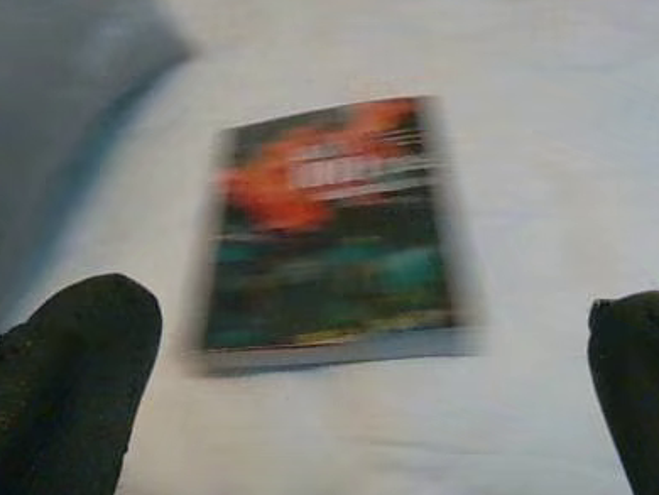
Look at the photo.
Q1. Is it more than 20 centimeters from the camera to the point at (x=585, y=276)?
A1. Yes

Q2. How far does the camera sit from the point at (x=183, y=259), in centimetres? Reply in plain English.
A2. That's 40.7 centimeters.

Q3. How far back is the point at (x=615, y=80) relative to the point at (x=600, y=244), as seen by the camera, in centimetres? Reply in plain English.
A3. By about 11.6 centimeters.

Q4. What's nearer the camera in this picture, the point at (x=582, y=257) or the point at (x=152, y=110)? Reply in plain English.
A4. I'd say the point at (x=582, y=257).

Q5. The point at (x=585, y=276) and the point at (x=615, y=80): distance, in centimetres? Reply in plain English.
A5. Around 20.0 centimeters.

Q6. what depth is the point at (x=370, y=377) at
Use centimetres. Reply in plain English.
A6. Looks like 33.5 centimeters.

